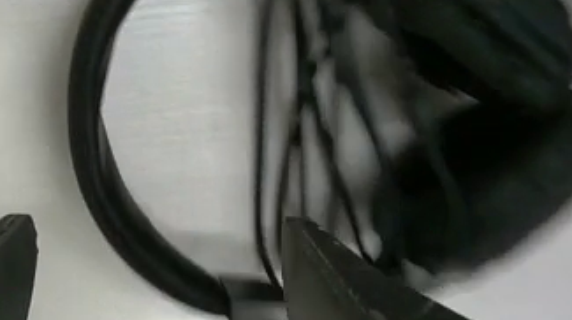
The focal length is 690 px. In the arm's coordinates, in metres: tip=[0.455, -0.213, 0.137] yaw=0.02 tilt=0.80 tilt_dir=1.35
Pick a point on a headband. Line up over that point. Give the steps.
Headband: pixel (99, 129)
Spot straight below the gripper: (112, 170)
Gap right in the image ≈ -0.005 m
Gap up in the image ≈ 0.015 m
Image right, in the arm's axes = (cos(yaw), sin(yaw)) = (cos(0.02), sin(0.02)) = (1.000, 0.020)
Image up, in the arm's axes = (-sin(yaw), cos(yaw)) = (-0.020, 1.000)
Move = gap right × image right + gap up × image up = -0.005 × (1.000, 0.020) + 0.015 × (-0.020, 1.000) = (-0.005, 0.015) m
Target = tip + move = (0.455, -0.213) + (-0.005, 0.015) = (0.450, -0.198) m
Distance to move = √((-0.005)² + 0.015²) = 0.016 m
Lined up before the move (within 0.02 m)? 0.016 < 0.02, so yes
